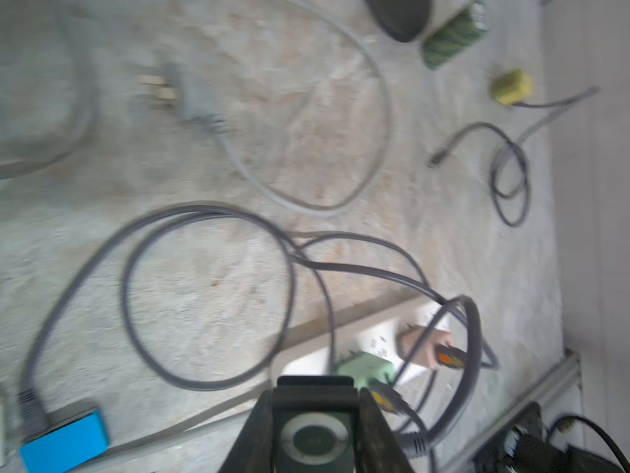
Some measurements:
The distance from the camera to the spot at (247,80) comes out to 0.243m.
The picture puts the spot at (36,169) at a depth of 0.174m.
In this image, the spot at (533,167) is behind the spot at (394,222) by roughly 0.173m.
Of the spot at (591,40) and the spot at (248,352), nearest the camera position is the spot at (248,352).
Measured from the camera, the spot at (70,328) is 0.179m away.
The distance of the spot at (248,352) from the spot at (247,80) is about 0.229m.
